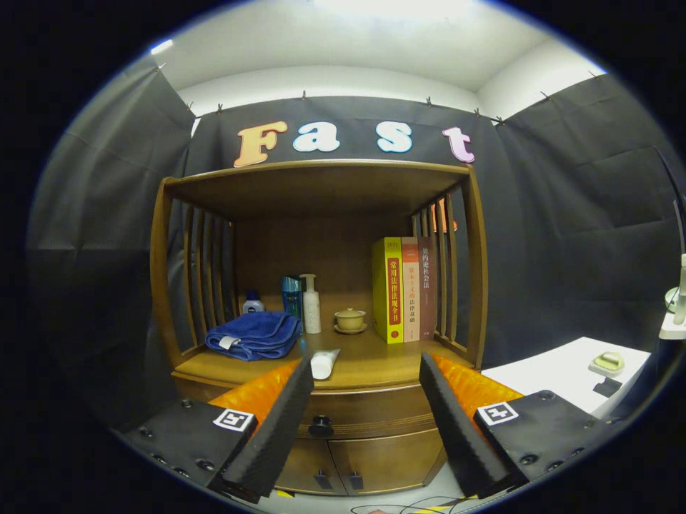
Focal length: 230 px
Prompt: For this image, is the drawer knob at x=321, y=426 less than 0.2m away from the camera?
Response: no

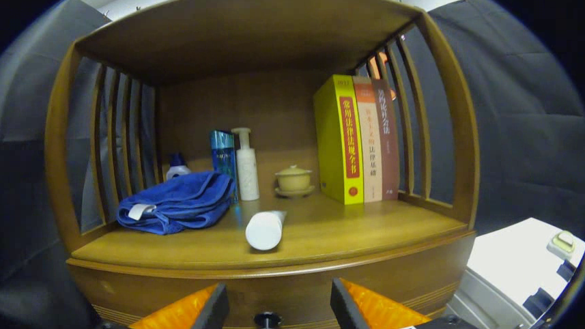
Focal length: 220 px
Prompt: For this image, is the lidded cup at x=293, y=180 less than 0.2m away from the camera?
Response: no

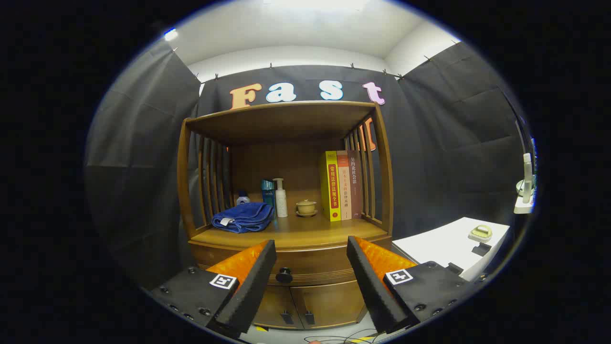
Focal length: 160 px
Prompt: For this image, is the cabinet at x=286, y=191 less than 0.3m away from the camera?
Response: no

